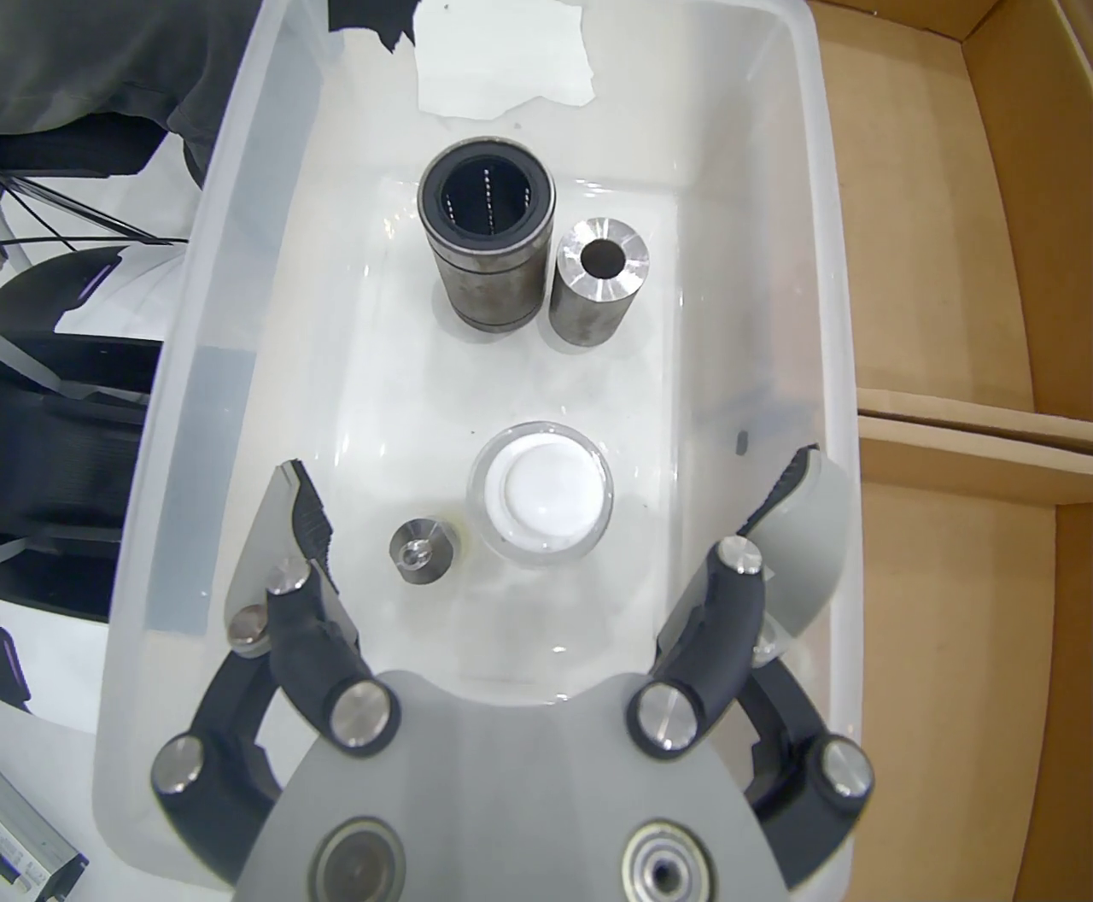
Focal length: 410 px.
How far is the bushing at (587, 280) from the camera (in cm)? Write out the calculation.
Real size: about 3.5 cm
Opposite edges: (554, 275), (639, 289)
Size in the image = sqrt((639 - 554)^2 + (289 - 275)^2) = 86 px
Distance = focal length * real size / size in the image = 410 * 3.5 / 86 = 16.7 cm
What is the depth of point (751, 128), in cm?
15.9
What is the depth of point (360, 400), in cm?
20.9
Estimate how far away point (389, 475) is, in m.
0.204
